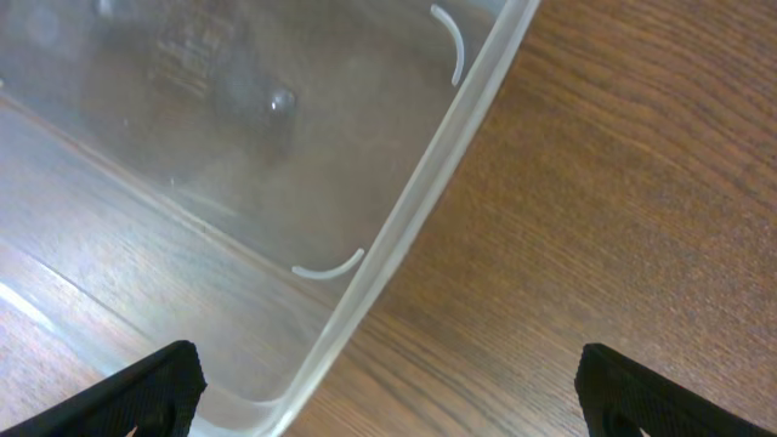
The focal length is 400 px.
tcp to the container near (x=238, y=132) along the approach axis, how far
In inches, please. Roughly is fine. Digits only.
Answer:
5
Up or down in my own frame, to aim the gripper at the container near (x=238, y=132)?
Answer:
up
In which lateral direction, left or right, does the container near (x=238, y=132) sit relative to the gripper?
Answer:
left
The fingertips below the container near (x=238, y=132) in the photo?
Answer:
yes
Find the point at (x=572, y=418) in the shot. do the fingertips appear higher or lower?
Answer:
higher
